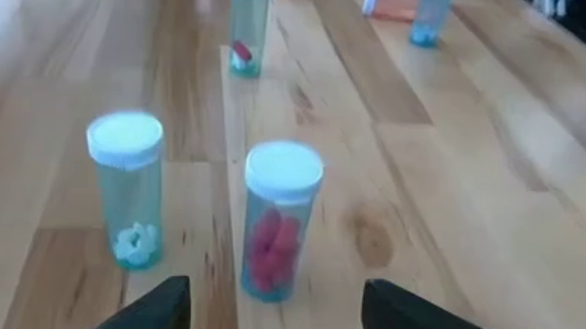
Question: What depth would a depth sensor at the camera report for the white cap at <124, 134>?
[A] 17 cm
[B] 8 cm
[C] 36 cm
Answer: [A]

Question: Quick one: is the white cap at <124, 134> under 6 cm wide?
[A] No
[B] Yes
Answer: [B]

